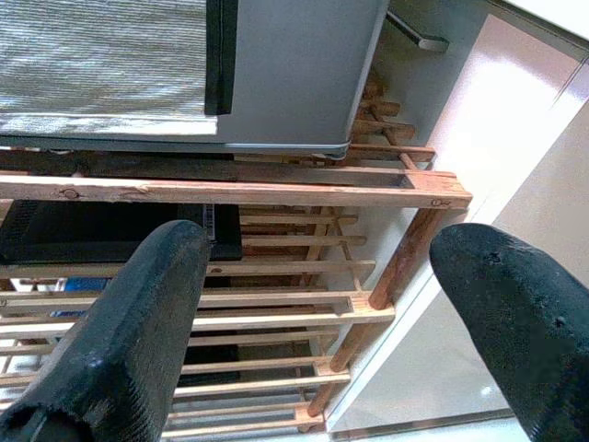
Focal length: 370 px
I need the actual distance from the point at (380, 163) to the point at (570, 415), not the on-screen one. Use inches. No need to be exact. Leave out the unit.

12

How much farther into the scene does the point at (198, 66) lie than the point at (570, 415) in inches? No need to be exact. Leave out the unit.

6

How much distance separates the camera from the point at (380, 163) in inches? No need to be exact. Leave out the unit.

14

